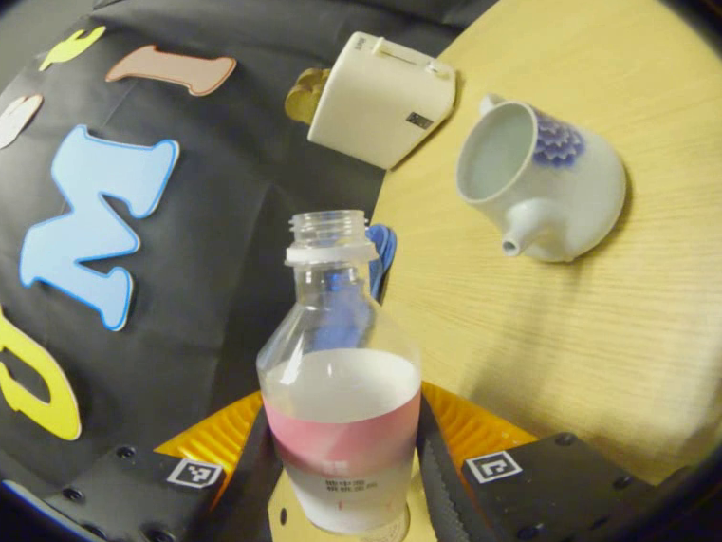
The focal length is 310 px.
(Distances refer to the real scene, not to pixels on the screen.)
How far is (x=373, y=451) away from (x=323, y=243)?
0.09 metres

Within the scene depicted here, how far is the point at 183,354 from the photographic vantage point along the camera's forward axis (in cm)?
43.4

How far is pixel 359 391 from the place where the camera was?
0.298 ft

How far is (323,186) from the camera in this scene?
49.9 cm

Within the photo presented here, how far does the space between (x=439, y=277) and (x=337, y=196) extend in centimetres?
29.6

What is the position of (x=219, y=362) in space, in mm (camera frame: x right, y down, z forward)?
(-235, 179, 453)

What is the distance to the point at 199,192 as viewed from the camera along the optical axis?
1.432ft

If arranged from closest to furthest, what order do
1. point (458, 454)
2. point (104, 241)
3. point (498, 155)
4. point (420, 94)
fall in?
1. point (458, 454)
2. point (498, 155)
3. point (420, 94)
4. point (104, 241)

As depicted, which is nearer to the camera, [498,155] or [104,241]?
[498,155]

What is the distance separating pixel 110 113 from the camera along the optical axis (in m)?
0.37

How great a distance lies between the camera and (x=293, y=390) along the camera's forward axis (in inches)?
3.60

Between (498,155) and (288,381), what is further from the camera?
(498,155)

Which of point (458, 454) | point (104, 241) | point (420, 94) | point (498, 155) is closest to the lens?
point (458, 454)

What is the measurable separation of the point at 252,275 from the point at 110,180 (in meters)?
0.34

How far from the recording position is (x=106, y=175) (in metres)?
0.38

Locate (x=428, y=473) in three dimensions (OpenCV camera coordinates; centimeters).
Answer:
(2.6, 8.4, 8.5)

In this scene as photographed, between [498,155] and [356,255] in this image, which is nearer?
[356,255]

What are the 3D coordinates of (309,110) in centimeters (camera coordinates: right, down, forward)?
(-7.2, -27.0, 38.8)

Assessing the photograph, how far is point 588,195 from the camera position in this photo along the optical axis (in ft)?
0.34

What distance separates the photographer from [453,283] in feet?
0.85

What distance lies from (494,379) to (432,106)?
1.129ft

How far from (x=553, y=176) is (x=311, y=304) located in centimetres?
11.3

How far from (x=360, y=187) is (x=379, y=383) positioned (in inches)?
18.72
